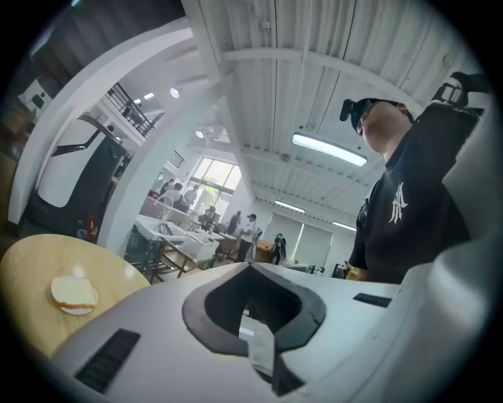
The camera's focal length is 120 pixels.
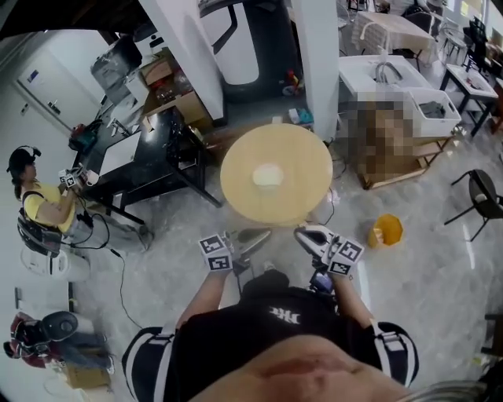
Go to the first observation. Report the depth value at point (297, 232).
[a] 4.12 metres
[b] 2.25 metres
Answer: a
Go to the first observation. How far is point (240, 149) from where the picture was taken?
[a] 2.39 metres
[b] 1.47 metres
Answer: a
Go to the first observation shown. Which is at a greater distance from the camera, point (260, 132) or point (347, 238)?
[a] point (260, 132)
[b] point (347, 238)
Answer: b
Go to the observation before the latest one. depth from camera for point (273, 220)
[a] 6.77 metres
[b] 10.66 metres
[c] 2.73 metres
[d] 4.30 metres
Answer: d
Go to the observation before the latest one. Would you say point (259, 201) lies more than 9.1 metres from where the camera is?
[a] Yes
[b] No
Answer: b
